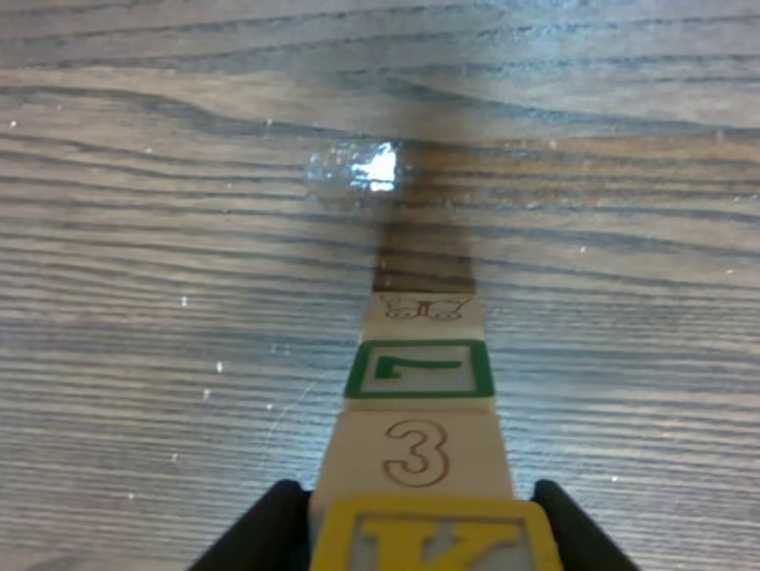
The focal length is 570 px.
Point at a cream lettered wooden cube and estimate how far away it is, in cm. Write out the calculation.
Position in the image: (406, 315)
Edge pixels: (365, 316), (483, 316)
Apparent span = 483 − 365 = 118 px
Actual span ≈ 3.1 cm
Depth = focal length × actual span ÷ apparent span = 570 × 3.1 ÷ 118 = 15.0 cm
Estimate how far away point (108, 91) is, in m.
0.148
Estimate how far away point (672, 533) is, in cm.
18.6
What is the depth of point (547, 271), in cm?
15.8
